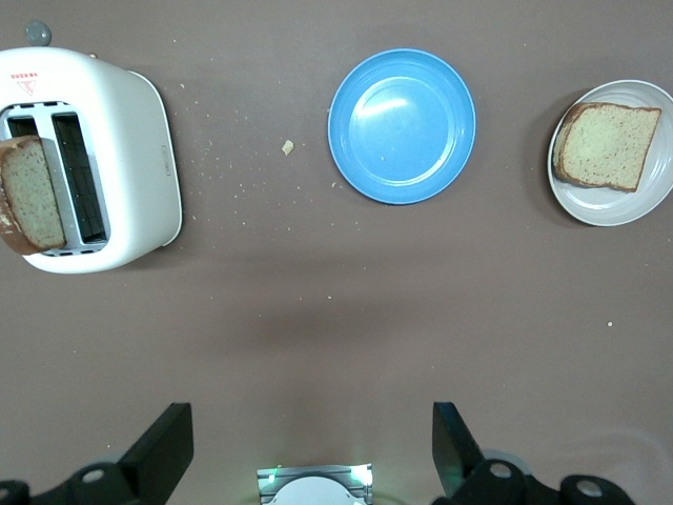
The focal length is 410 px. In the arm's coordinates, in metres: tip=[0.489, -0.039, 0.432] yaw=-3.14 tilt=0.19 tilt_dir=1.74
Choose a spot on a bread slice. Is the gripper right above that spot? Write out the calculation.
Bread slice: pixel (32, 228)
Spot straight below the gripper: (322, 218)
Gap right in the picture ≈ -0.265 m
Gap up in the picture ≈ 0.033 m (measured in the arm's xy plane; from this camera angle, the point appears below the landing spot)
Picture right, in the arm's axes = (cos(yaw), sin(yaw)) = (cos(-3.14), sin(-3.14)) = (-1.000, -0.002)
Picture up, in the arm's axes = (-sin(yaw), cos(yaw)) = (0.002, -1.000)
Move = gap right × picture right + gap up × picture up = -0.265 × (-1.000, -0.002) + 0.033 × (0.002, -1.000) = (0.265, -0.032) m
New position = tip + move = (0.489, -0.039) + (0.265, -0.032) = (0.754, -0.071) m
Length of the move = √(0.265² + (-0.032)²) = 0.267 m
Lined up (within 0.02 m)? 0.267 ≥ 0.02, so no
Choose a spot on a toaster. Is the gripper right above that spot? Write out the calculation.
Toaster: pixel (97, 115)
Spot straight below the gripper: (322, 218)
Gap right in the picture ≈ -0.215 m
Gap up in the picture ≈ 0.135 m
Picture right, in the arm's axes = (cos(yaw), sin(yaw)) = (cos(-3.14), sin(-3.14)) = (-1.000, -0.002)
Picture up, in the arm's axes = (-sin(yaw), cos(yaw)) = (0.002, -1.000)
Move = gap right × picture right + gap up × picture up = -0.215 × (-1.000, -0.002) + 0.135 × (0.002, -1.000) = (0.215, -0.135) m
New position = tip + move = (0.489, -0.039) + (0.215, -0.135) = (0.704, -0.174) m
Length of the move = √(0.215² + (-0.135)²) = 0.254 m
Lined up (within 0.02 m)? 0.254 ≥ 0.02, so no
